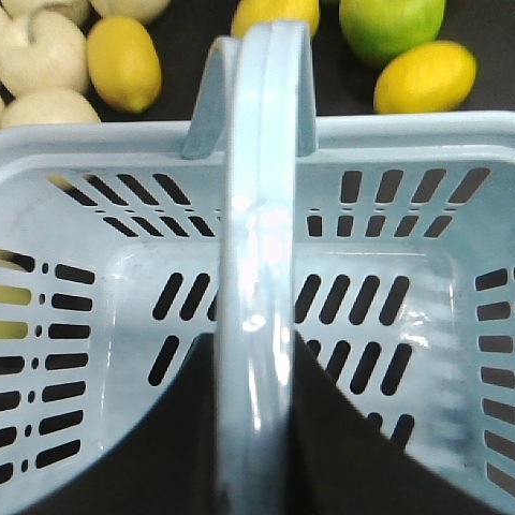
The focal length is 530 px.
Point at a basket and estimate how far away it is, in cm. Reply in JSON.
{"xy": [428, 254], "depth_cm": 31.5}
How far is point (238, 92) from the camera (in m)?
0.103
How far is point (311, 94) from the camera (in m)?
0.129
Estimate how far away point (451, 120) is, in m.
0.192
